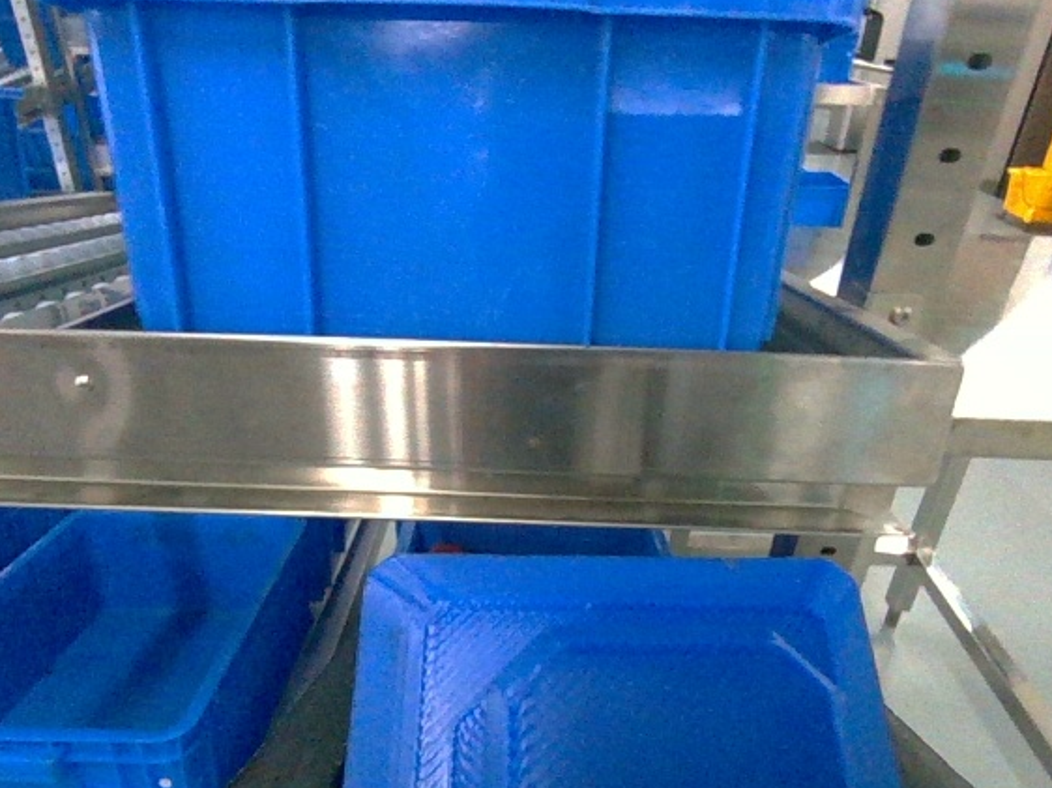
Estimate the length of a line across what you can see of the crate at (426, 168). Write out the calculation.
Actual size ≈ 31.0 cm
Edges: (116, 168), (798, 168)
Apparent size = 798 - 116 = 682 px
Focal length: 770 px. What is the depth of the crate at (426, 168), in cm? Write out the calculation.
Depth = focal length · actual size / apparent size = 770 · 31.0 / 682 = 35.0 cm
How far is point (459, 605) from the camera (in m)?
0.068
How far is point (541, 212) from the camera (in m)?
0.350
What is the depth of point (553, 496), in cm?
40.0
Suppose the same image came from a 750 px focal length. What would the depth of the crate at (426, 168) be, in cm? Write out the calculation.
Depth = focal length · actual size / apparent size = 750 · 31.0 / 682 = 34.1 cm
